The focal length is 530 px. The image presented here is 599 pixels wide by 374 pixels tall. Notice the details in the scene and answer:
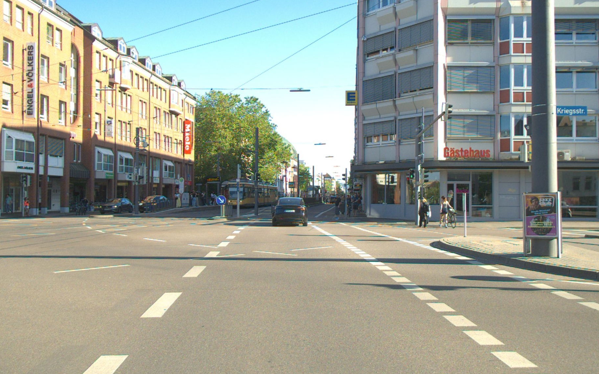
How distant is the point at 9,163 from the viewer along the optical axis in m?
40.9

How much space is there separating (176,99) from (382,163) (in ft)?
161

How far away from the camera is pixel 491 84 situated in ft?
113

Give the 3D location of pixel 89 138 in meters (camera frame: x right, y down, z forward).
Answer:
(-21.47, -4.78, 54.34)

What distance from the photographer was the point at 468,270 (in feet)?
33.5

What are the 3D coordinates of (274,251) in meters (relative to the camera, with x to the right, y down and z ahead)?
(-0.68, 1.65, 14.38)

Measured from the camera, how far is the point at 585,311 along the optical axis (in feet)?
22.1

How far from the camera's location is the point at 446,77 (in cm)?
3456

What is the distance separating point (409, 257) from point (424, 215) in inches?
662

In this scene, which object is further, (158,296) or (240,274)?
(240,274)

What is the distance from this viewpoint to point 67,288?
28.0ft

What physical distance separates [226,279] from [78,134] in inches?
1947

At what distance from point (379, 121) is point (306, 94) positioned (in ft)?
25.9

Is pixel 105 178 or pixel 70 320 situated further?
pixel 105 178

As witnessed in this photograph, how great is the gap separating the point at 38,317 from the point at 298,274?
184 inches

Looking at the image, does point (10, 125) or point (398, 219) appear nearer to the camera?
point (398, 219)

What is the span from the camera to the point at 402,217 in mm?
36926

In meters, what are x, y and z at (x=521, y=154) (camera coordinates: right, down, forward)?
(14.19, -1.95, 33.78)

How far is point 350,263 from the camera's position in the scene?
11181 mm

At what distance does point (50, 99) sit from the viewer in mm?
46740

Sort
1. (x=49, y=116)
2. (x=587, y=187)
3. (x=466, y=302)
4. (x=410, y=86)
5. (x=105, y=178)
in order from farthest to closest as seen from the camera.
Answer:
1. (x=105, y=178)
2. (x=49, y=116)
3. (x=587, y=187)
4. (x=410, y=86)
5. (x=466, y=302)

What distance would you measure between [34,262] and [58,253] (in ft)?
7.55

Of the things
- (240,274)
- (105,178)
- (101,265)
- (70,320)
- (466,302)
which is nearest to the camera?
(70,320)
